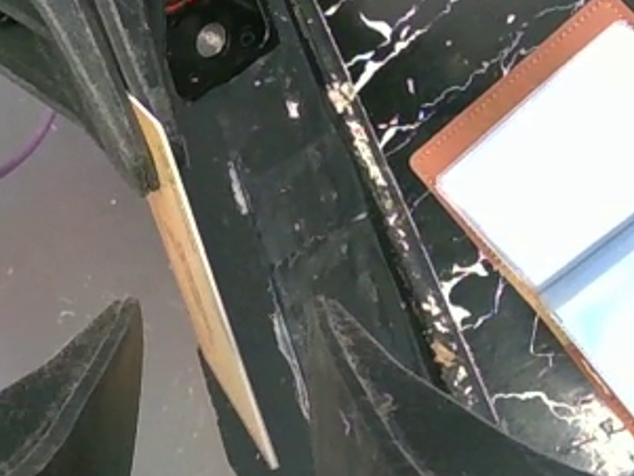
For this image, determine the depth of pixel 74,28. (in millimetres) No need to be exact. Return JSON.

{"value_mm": 159}

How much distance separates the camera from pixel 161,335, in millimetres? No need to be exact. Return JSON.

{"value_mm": 460}

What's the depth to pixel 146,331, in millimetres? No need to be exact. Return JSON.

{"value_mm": 466}

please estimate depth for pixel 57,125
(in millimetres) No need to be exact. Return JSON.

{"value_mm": 536}

